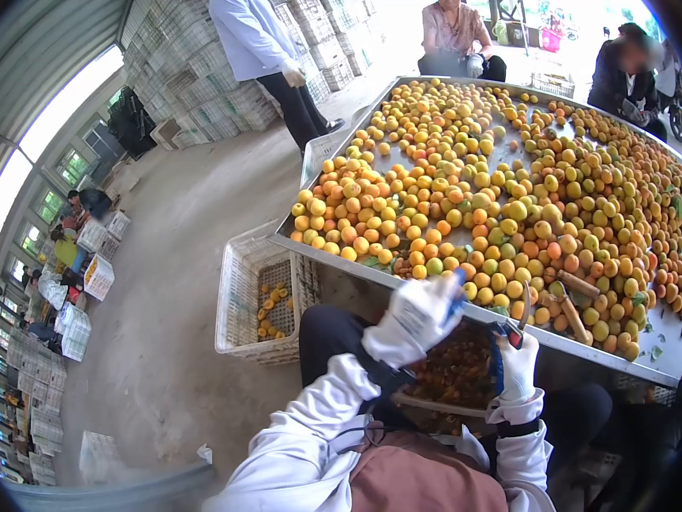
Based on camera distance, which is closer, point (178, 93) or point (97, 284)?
point (97, 284)

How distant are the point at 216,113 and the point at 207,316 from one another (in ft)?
6.501

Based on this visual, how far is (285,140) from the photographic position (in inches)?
74.90

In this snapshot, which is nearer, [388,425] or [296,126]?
[388,425]

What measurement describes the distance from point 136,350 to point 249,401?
43.07 inches

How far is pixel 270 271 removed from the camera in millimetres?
1236

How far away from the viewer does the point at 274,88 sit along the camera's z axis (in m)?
1.153

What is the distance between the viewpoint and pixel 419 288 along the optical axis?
35.6cm

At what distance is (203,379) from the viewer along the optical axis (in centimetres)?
104.7

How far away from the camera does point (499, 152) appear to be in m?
0.671

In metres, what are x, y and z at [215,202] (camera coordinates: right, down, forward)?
(-0.965, -0.416, 1.825)

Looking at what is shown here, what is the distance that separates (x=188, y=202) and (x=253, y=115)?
97.7 centimetres

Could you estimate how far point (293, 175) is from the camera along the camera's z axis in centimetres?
171.8

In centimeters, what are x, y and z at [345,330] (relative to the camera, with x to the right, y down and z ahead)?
(1.0, 14.0, 47.8)

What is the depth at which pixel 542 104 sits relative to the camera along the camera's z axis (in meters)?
0.706

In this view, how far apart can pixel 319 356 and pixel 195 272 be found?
4.401 feet

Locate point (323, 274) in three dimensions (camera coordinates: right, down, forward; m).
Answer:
(-0.077, 0.079, 1.120)

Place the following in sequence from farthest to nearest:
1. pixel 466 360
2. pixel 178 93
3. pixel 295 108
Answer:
pixel 178 93
pixel 295 108
pixel 466 360

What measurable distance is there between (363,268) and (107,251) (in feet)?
10.121

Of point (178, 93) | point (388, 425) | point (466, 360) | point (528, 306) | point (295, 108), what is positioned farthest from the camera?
point (178, 93)

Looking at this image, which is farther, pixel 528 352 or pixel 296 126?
pixel 296 126

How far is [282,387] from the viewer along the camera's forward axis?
0.906 metres

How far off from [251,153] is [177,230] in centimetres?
89.4
